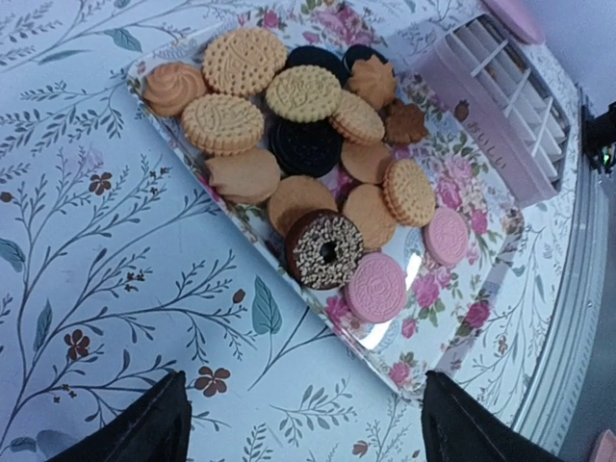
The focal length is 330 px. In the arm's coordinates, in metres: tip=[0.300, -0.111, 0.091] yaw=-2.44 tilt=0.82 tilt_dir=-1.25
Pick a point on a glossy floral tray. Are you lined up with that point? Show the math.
Glossy floral tray: at (402, 346)
Where the gripper would land, going straight down: (249, 363)
Offset right in the image ≈ 0.100 m
Offset up in the image ≈ 0.006 m
Image right, in the arm's axes = (cos(yaw), sin(yaw)) = (cos(-2.44), sin(-2.44)) = (-0.764, -0.645)
Image up, in the arm's axes = (-sin(yaw), cos(yaw)) = (0.645, -0.764)
Move = offset right * image right + offset up * image up = 0.100 * (-0.764, -0.645) + 0.006 * (0.645, -0.764) = (-0.073, -0.069) m
New position = tip + move = (0.300, -0.111) + (-0.073, -0.069) = (0.227, -0.180) m
Length of the move = sqrt((-0.073)^2 + (-0.069)^2) = 0.100 m
Lined up (within 0.02 m)? 0.100 >= 0.02, so no
